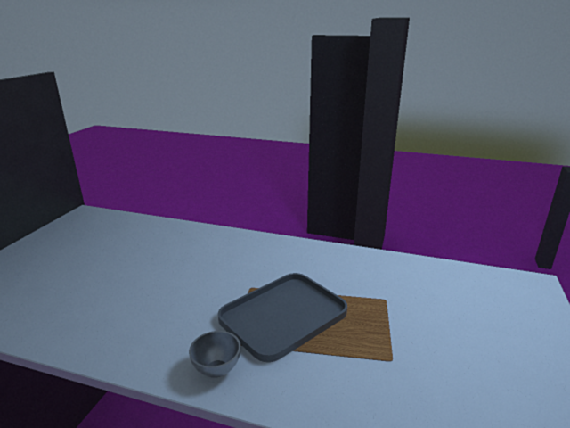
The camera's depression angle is 26°.
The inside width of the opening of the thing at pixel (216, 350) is 10 centimeters.
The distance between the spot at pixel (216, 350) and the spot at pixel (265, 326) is 14 centimeters.
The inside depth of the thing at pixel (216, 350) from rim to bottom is 5 centimeters.
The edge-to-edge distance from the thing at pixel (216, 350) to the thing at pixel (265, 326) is 3 centimeters.
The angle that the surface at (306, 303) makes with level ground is 0°.
